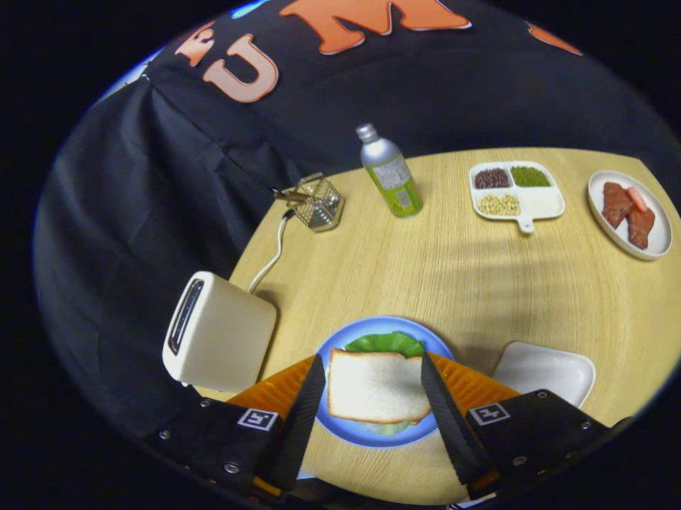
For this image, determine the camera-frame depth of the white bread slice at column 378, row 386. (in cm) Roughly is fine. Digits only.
21

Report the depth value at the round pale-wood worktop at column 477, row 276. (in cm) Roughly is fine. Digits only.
26

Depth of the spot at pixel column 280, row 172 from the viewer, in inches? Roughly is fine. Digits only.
37

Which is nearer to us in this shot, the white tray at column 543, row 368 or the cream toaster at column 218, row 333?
white tray

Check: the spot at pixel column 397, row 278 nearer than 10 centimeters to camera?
No

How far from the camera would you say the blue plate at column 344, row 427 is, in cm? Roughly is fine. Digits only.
21

